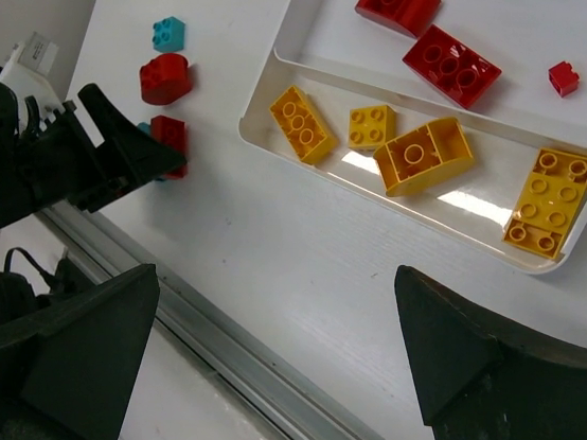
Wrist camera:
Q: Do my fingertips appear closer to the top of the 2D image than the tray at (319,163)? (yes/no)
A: No
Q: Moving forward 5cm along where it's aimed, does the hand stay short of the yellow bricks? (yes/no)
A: Yes
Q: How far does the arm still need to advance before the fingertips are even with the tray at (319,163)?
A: Around 19.2cm
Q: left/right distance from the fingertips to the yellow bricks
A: Right 9.3cm
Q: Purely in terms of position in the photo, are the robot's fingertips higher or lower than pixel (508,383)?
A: Higher
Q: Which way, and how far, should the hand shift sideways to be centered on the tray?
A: Right 2.9cm
